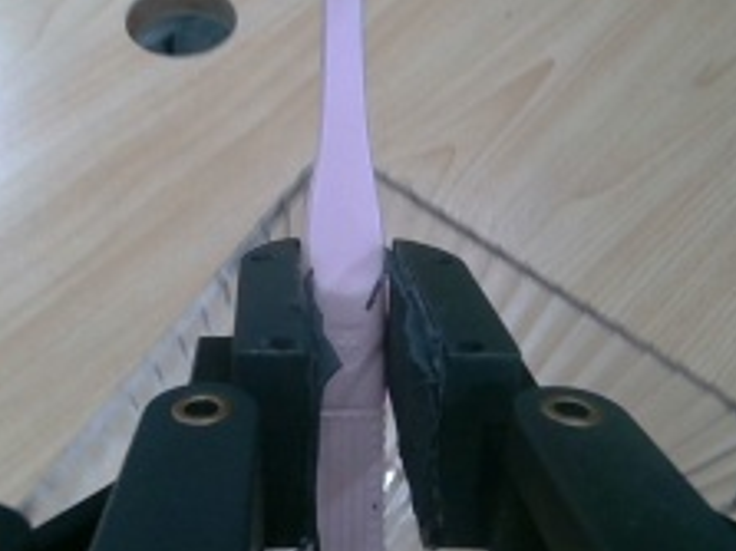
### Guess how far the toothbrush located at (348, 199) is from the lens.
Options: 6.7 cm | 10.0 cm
10.0 cm

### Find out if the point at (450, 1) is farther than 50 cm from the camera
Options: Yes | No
No

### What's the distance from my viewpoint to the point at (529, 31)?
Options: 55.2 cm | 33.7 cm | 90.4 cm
33.7 cm

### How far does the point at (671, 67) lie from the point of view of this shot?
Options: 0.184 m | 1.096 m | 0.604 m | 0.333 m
0.333 m

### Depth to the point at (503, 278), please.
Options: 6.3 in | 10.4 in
10.4 in

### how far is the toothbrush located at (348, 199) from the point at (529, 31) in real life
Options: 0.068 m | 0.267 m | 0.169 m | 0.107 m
0.267 m

